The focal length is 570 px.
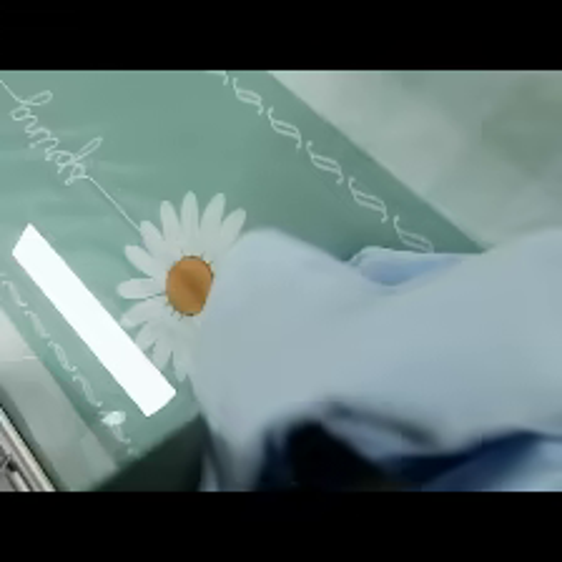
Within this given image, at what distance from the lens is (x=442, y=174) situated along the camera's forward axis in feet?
0.927

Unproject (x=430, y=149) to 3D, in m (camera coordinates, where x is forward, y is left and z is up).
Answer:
(0.285, -0.092, 0.081)

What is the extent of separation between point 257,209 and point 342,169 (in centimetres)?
5.5

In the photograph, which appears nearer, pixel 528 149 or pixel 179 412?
pixel 528 149

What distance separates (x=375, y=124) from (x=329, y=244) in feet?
0.218

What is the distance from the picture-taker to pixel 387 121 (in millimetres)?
296

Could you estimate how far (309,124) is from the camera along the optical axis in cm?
31.7

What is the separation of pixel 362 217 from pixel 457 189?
0.049m

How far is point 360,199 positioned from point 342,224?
0.052ft

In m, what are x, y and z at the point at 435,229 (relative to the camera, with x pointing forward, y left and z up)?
(0.287, -0.095, 0.041)

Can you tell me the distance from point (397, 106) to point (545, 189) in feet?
0.272

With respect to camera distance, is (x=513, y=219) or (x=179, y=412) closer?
(x=513, y=219)

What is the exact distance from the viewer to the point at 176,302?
0.368 meters

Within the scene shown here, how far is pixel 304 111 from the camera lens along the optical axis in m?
0.318

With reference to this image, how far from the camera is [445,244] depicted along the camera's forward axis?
0.284 m

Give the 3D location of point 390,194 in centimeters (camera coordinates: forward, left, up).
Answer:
(29.7, -7.5, 6.1)

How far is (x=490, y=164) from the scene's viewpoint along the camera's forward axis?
0.272 meters

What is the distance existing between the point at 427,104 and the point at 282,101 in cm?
8.2

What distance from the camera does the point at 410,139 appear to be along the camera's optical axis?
0.951 ft

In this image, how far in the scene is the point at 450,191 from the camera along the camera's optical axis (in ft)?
0.923
